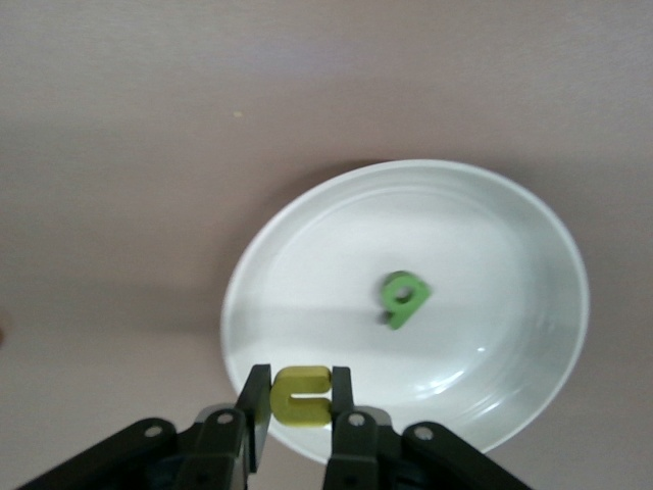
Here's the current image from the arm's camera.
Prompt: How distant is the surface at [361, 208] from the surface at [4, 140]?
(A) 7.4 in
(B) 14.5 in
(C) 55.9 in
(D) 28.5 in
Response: A

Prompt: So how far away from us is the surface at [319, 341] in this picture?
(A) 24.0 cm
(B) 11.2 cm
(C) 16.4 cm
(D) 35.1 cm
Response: A

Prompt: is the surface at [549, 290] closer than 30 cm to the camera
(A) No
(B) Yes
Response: B

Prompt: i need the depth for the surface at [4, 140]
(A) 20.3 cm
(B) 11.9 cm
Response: A

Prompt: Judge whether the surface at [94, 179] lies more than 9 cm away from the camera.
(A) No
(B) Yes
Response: B

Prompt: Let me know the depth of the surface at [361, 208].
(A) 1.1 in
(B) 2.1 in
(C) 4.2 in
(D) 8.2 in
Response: D

